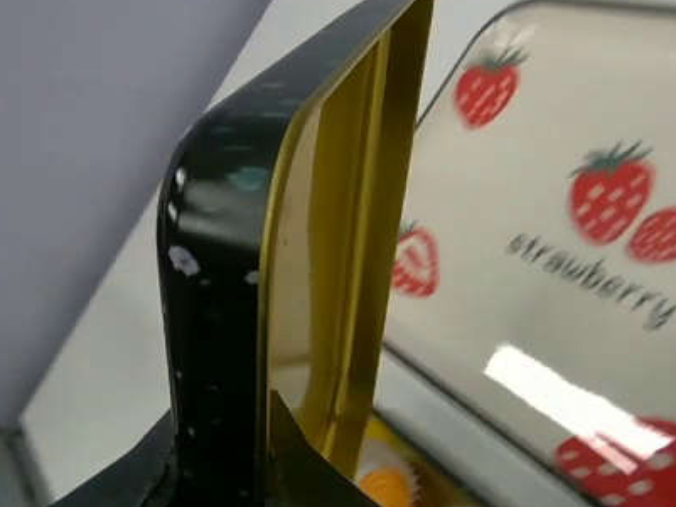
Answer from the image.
<question>If the camera pans left, does the red strawberry at (612, 182) leave the frame later or earlier than whatever is at the centre right now?</question>
<answer>earlier</answer>
<question>Scanning the image like a line of Arabic text, which would you come to first, the lid at (263, 330) or the red strawberry at (612, 182)?</question>
<answer>the red strawberry</answer>
<question>When painting this scene from back to front, would the red strawberry at (612, 182) be painted after the lid at (263, 330)?</question>
<answer>no</answer>
<question>Which edge of the photo, left or right, is the strawberry tray at (594, 245) farther from?</question>
<answer>left</answer>
<question>Would the lid at (263, 330) need a longer hook than the red strawberry at (612, 182) to pull it in to the camera?</question>
<answer>no</answer>
<question>Assuming x increases rightward, does the strawberry tray at (594, 245) have a larger x-coordinate than the image's centre pixel?</question>
<answer>yes</answer>
